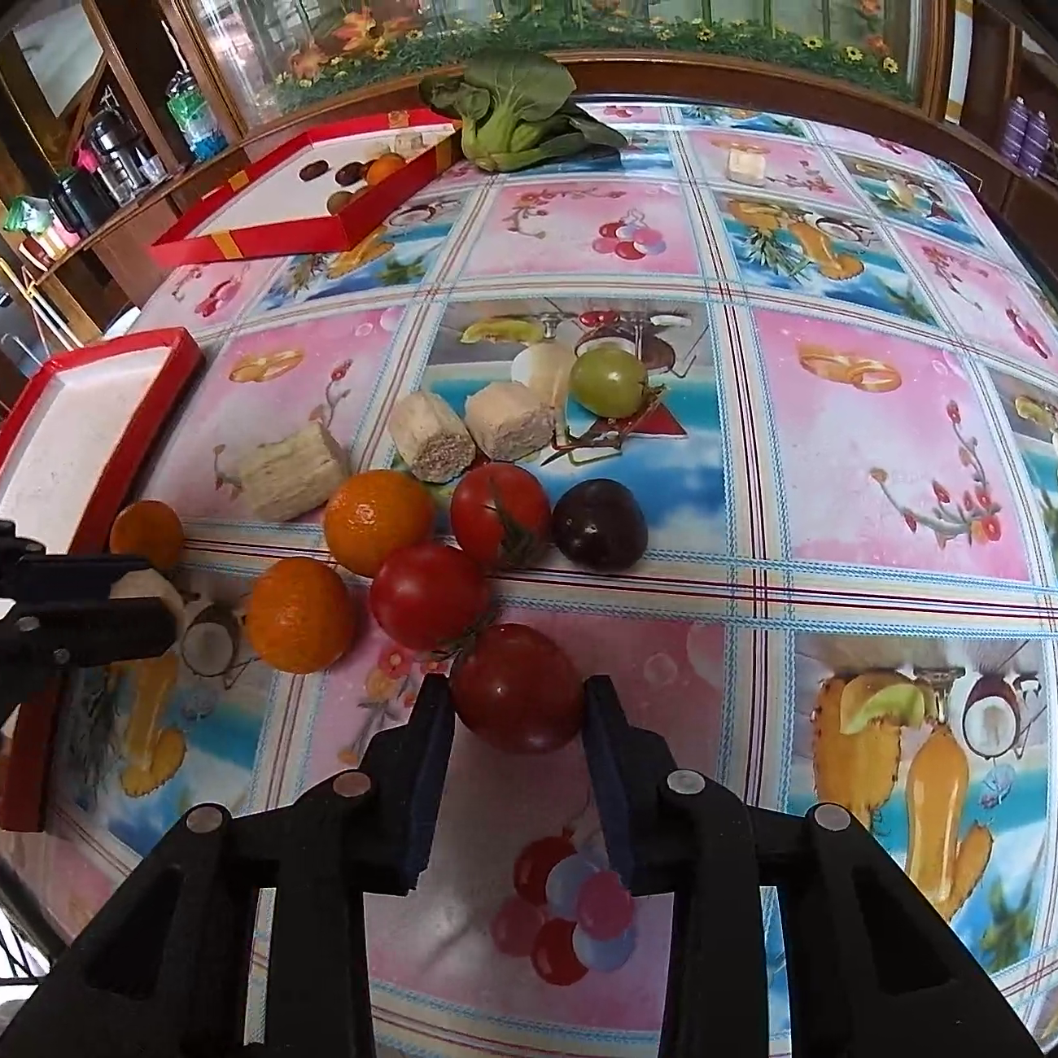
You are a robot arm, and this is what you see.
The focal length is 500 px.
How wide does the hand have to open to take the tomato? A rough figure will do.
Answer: 31 millimetres.
